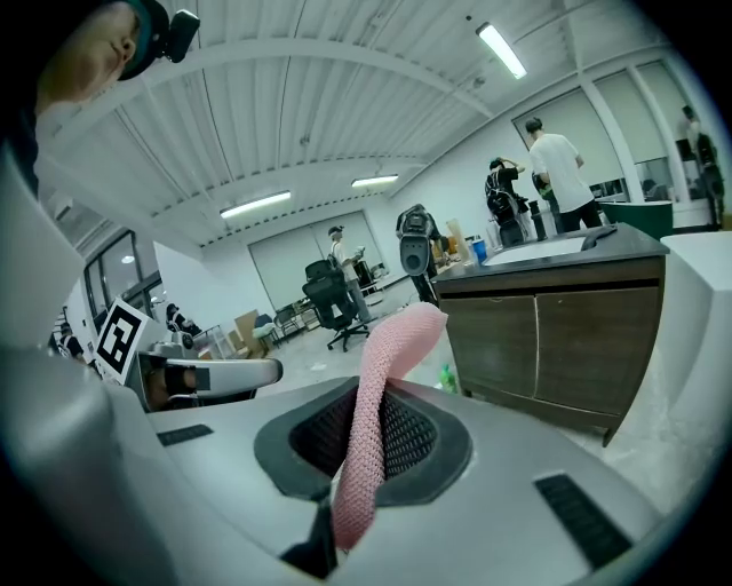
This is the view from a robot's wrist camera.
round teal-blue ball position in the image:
not in the image
